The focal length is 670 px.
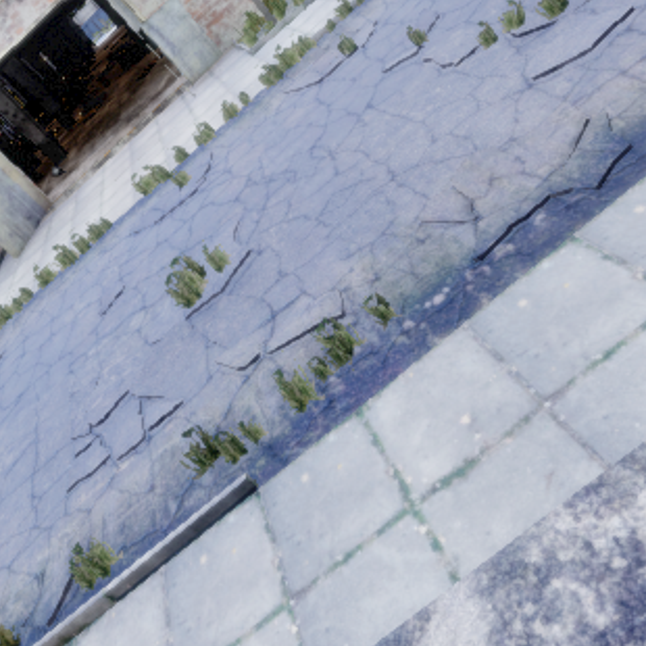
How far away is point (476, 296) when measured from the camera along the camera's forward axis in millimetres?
5322

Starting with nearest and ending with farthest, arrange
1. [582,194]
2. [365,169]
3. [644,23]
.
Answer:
[582,194] → [644,23] → [365,169]

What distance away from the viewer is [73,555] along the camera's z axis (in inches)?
242

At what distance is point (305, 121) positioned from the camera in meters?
9.98

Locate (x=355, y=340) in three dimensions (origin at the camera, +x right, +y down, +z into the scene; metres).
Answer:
(0.22, 0.10, 5.74)

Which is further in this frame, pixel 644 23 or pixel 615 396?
pixel 644 23

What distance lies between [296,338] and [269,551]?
6.53 feet

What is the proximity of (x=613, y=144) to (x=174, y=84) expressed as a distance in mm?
16000

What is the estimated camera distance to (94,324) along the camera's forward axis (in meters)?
9.95

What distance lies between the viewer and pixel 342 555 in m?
4.59

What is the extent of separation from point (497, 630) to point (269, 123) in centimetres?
891

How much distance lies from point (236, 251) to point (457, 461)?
4.53 m

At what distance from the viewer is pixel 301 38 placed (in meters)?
12.2

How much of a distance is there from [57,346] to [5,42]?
10416 mm

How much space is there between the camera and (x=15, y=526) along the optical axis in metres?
7.41

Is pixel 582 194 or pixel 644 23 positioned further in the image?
pixel 644 23

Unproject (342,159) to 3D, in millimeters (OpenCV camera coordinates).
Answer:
(219, -2086, 8294)

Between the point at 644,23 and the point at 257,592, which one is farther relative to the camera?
the point at 644,23

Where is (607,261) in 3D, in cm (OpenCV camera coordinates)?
(184, -46, 479)

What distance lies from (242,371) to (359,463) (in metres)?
1.98

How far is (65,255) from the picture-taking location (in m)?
12.8

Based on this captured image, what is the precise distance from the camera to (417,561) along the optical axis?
426 centimetres

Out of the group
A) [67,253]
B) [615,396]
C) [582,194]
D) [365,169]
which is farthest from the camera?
[67,253]
